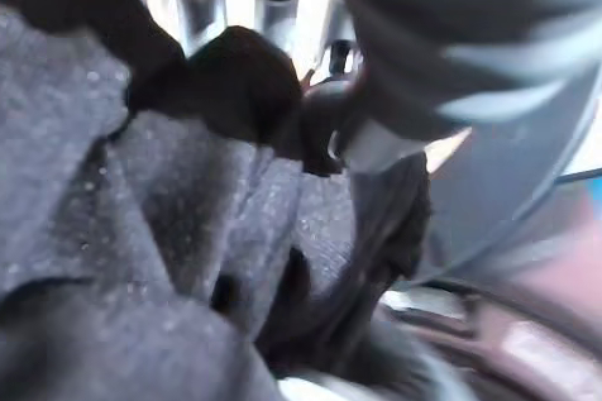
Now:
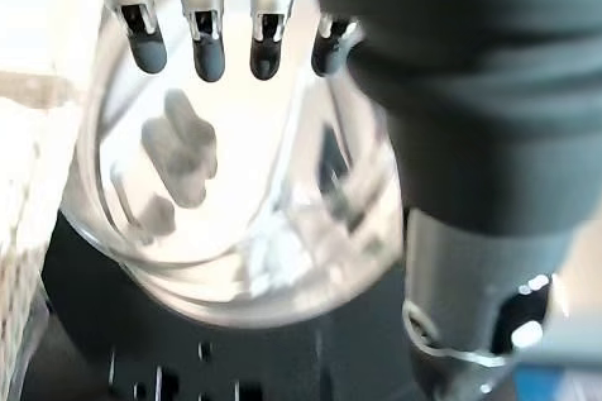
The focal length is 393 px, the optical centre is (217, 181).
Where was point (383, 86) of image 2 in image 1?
on the gripper
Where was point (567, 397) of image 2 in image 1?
out of view
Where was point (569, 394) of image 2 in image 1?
out of view
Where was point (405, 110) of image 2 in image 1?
on the gripper
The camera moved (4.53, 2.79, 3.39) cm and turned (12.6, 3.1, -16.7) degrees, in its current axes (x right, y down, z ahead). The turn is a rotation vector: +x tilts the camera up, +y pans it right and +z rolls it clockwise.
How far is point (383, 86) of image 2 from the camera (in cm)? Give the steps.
Same point in image 1: it moves with the camera, so can't triangulate
Estimated depth ≈ 6.1 cm
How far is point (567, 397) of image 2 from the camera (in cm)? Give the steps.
Same point in image 1: out of view, so can't triangulate
Estimated depth ≈ 20.8 cm
